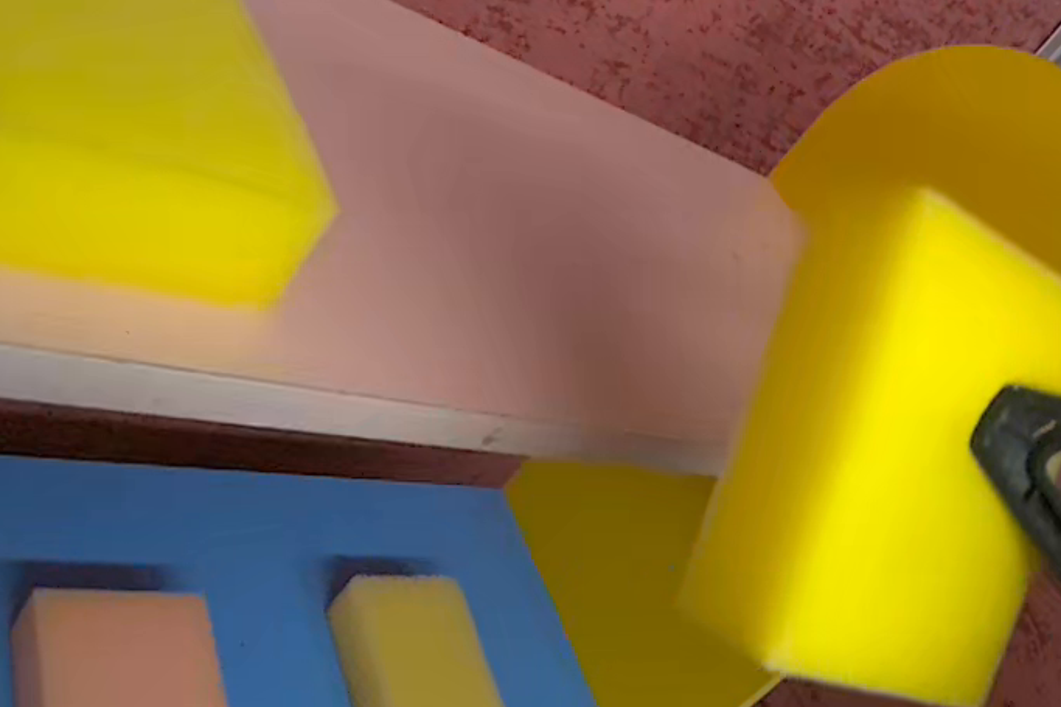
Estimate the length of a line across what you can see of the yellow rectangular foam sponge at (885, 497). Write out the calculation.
Actual span ~ 8.5 cm
Edge pixels: (820, 679), (983, 226)
Span in pixels = sqrt((983 - 820)**2 + (679 - 226)**2) = 481 px
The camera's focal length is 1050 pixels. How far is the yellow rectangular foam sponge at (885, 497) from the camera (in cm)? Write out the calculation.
Depth = focal length * actual span / span in pixels = 1050 * 8.5 / 481 = 18.6 cm
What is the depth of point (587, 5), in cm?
56.1
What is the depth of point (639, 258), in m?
0.383
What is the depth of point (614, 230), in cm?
38.5
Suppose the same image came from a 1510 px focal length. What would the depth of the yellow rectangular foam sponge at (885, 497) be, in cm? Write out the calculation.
Depth = focal length * actual span / span in pixels = 1510 * 8.5 / 481 = 26.7 cm
